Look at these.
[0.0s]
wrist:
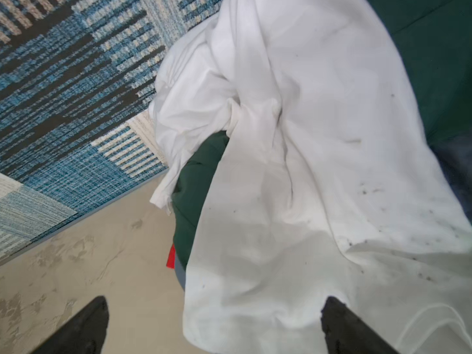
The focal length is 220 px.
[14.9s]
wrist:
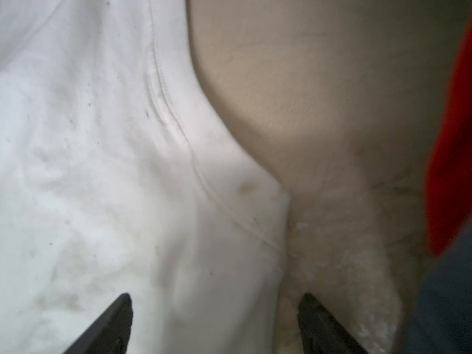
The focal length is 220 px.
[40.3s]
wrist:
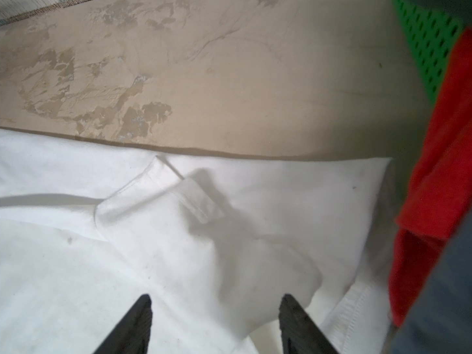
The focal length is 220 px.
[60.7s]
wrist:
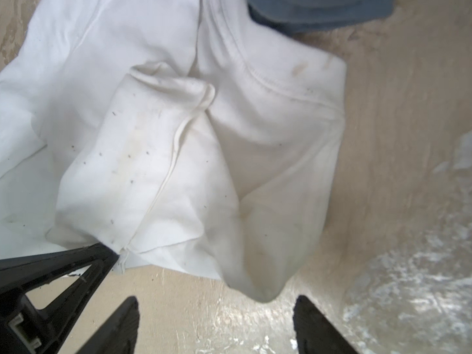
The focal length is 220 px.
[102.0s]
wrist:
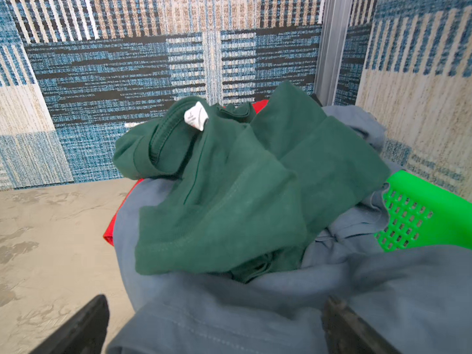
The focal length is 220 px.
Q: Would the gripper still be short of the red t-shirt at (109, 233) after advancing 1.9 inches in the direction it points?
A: Yep.
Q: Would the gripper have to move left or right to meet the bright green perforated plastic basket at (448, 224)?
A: right
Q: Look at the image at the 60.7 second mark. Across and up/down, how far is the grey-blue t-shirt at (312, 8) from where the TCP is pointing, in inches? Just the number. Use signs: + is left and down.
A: (-2.0, -4.5)
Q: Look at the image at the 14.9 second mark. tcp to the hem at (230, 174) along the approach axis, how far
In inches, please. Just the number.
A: 1.6
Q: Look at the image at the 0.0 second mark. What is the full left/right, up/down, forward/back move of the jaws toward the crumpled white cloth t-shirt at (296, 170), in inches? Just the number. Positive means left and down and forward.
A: (-3.4, +0.0, +5.8)
